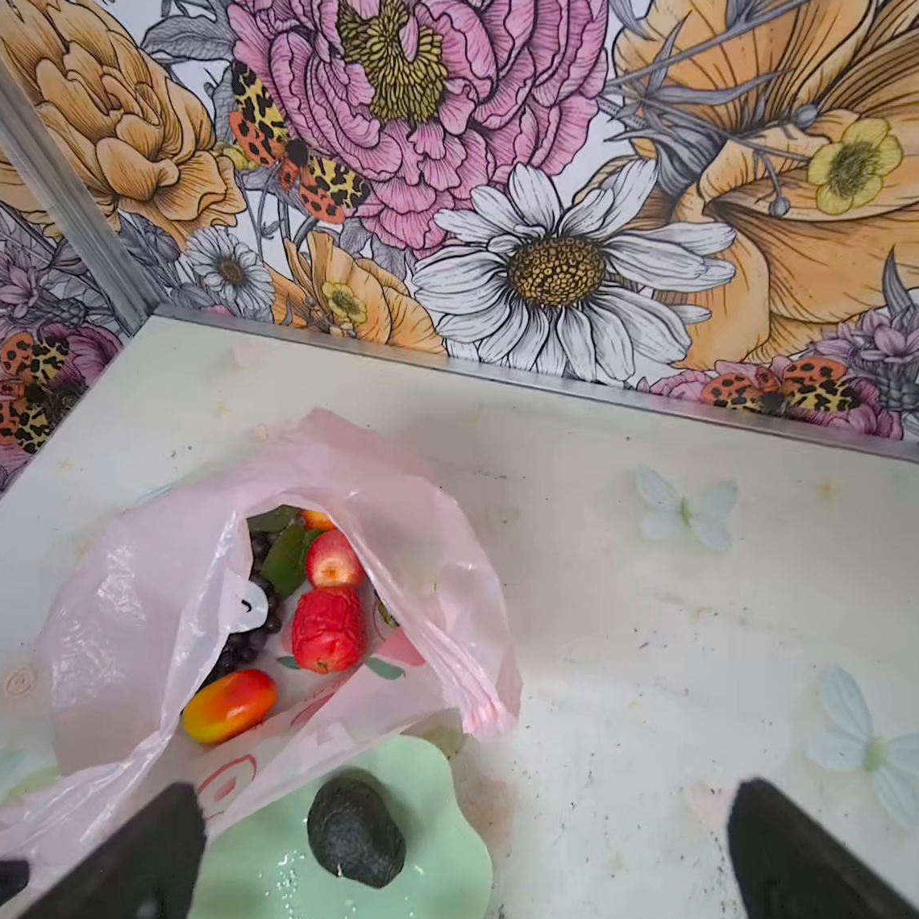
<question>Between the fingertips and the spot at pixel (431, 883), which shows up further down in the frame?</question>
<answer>The spot at pixel (431, 883).</answer>
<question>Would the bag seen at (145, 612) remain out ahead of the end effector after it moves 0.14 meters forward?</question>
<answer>Yes.</answer>
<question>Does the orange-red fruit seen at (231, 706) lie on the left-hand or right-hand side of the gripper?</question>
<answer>left</answer>
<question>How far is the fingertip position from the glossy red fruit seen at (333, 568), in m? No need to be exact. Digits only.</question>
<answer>0.42</answer>
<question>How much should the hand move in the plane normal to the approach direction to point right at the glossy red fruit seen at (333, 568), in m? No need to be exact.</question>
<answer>left: 0.12, down: 0.19</answer>
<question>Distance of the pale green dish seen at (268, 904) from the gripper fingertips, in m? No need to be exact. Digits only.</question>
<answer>0.43</answer>
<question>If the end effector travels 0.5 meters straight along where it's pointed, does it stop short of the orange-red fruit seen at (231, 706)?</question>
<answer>No.</answer>
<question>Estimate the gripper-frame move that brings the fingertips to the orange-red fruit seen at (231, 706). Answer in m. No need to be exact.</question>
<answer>left: 0.19, down: 0.26, forward: 0.28</answer>
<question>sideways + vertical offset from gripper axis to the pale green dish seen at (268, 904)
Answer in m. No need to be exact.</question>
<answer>left: 0.15, down: 0.36</answer>
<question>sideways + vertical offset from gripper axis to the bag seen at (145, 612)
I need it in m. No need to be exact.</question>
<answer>left: 0.24, down: 0.16</answer>
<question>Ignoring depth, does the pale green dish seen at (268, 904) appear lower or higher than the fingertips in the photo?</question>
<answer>Lower.</answer>
